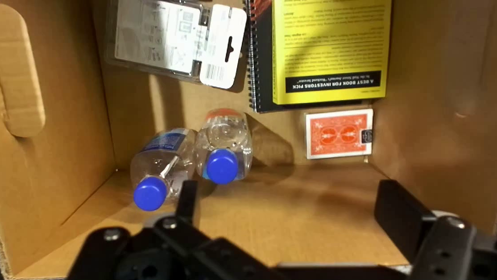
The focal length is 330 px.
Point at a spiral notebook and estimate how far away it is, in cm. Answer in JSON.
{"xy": [261, 88], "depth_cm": 45.1}
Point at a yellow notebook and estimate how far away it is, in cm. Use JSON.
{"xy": [331, 32], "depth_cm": 40.1}
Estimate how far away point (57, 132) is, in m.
0.342
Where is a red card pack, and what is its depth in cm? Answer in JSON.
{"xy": [339, 130], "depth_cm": 46.2}
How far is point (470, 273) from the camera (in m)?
0.117
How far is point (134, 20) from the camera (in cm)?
41.7
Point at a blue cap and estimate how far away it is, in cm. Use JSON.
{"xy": [150, 191], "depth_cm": 32.0}
